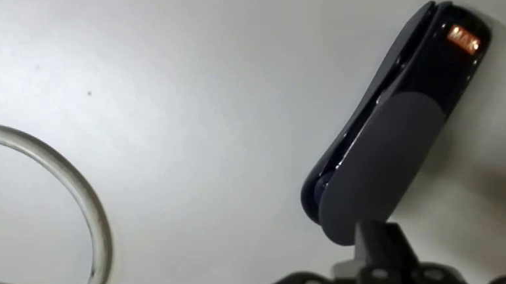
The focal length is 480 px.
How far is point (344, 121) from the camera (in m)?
0.276
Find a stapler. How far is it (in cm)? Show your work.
Position in the image: (443, 60)
Edges: (325, 233), (468, 10)
Size in pixels = √((468 − 325)² + (233 − 10)²) = 265 px
Real size ≈ 12.3 cm
Depth = focal length × real size ÷ size in pixels = 480 × 12.3 ÷ 265 = 22.3 cm
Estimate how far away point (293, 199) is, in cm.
29.0
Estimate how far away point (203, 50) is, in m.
0.265
